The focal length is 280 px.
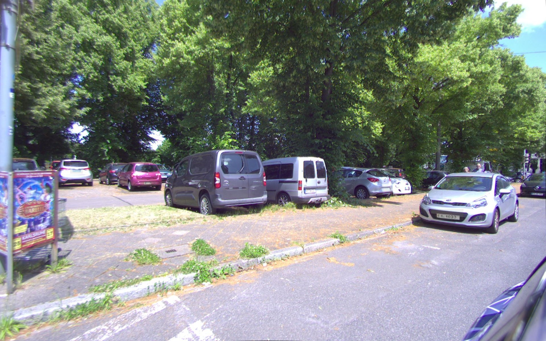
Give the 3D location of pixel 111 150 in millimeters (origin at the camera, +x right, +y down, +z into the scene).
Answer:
(-14949, -1509, 26752)

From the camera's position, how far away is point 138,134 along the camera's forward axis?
38.4 metres

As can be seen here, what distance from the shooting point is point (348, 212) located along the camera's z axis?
8.50 meters

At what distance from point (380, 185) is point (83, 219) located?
1067 cm

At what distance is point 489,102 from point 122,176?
24.0 metres

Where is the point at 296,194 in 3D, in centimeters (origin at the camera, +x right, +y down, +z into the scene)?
(85, 84, 891)

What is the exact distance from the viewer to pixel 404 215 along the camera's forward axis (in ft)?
28.3

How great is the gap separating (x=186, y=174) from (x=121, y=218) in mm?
2418

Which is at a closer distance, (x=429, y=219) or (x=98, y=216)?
(x=98, y=216)

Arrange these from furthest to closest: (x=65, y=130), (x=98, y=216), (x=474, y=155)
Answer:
(x=65, y=130) → (x=474, y=155) → (x=98, y=216)

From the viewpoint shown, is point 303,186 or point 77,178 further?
point 77,178

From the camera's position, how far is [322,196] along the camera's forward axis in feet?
30.4

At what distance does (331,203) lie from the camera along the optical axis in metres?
9.81

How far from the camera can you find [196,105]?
21.4 meters

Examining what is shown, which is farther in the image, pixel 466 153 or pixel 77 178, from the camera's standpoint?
pixel 466 153

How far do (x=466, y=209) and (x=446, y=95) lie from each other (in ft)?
40.9

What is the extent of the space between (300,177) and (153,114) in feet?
109

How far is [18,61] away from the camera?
3.49 meters

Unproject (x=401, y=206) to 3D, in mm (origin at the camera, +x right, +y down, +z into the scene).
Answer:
(4835, 1379, 10319)

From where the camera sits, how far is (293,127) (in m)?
11.0

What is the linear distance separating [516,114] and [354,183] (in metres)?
19.2

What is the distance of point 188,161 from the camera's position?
8667 mm

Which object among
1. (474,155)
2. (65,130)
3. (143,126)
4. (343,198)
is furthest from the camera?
(143,126)
